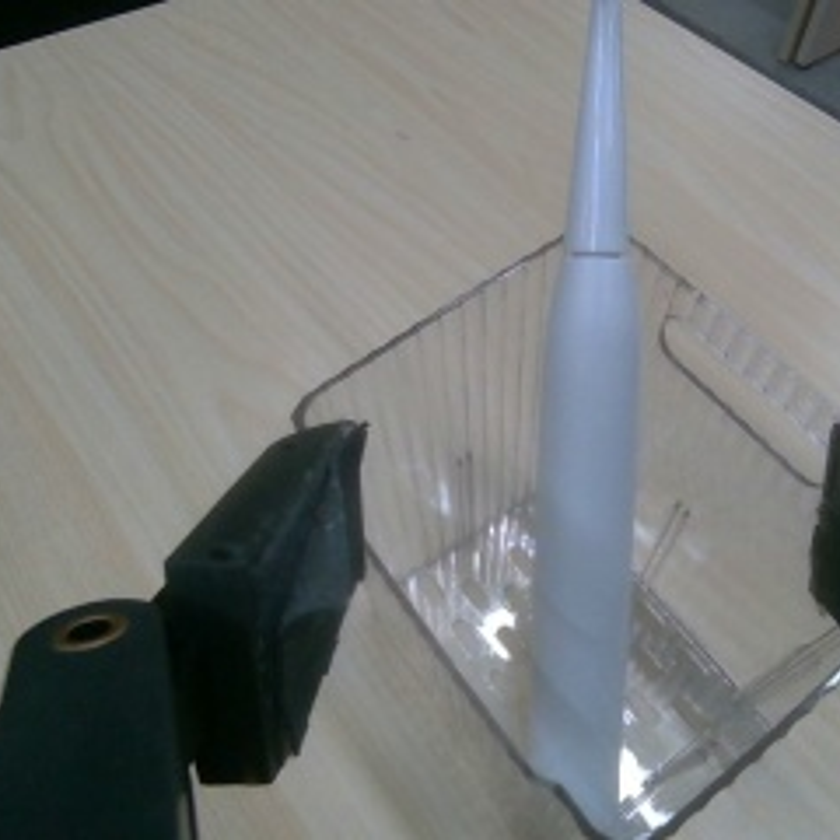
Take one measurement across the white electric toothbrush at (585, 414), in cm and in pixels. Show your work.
Real size ≈ 2.0 cm
Opposite edges: (543, 413), (634, 417)
Apparent size = sqrt((634 - 543)^2 + (417 - 413)^2) = 91 px
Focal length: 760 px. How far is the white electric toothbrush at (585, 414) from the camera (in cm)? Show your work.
Depth = focal length * real size / apparent size = 760 * 2.0 / 91 = 16.7 cm
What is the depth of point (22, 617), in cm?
23.9
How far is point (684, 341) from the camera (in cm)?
18.4
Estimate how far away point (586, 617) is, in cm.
16.9
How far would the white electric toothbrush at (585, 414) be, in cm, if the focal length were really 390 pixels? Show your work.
Depth = focal length * real size / apparent size = 390 * 2.0 / 91 = 8.6 cm
